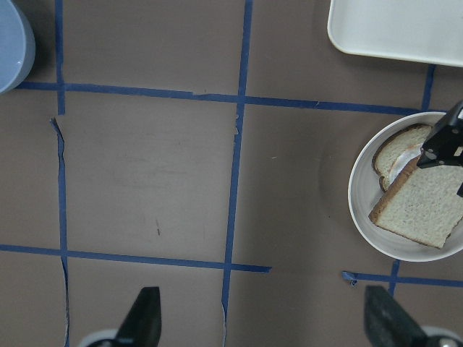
**Question:** Sideways distance, fingertips to the plate at (364, 193)? No need to be exact.
**Answer:** 16 centimeters to the right

**Question:** After a 57 centimeters push forward along its pointing axis, is the end effector still shy of the bread at (414, 135)? True or false?
**Answer:** false

**Question:** The bread at (414, 135) is on the left or the right of the end effector?
**Answer:** right

**Question:** How far in the gripper's pointing direction does the plate at (364, 193) lie beyond the fingertips? No need to be exact.
**Answer:** 30 centimeters

